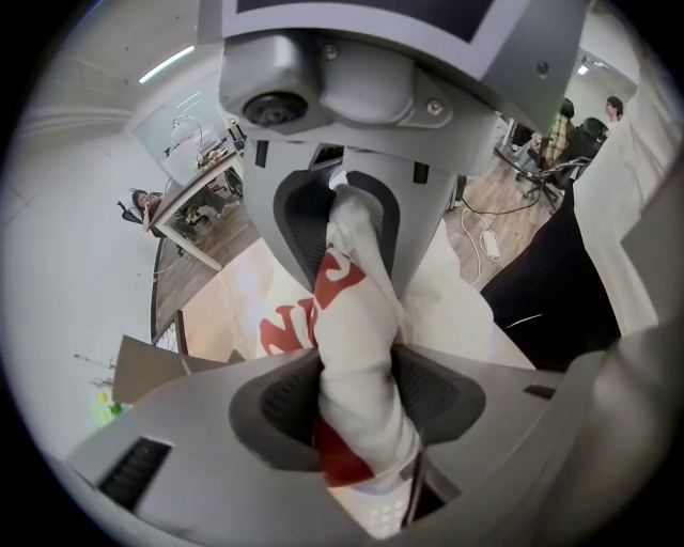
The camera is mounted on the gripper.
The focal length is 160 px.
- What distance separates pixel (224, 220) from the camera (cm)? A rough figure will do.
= 162
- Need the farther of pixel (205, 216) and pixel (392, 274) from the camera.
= pixel (205, 216)
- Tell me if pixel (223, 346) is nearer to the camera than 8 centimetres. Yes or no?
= no
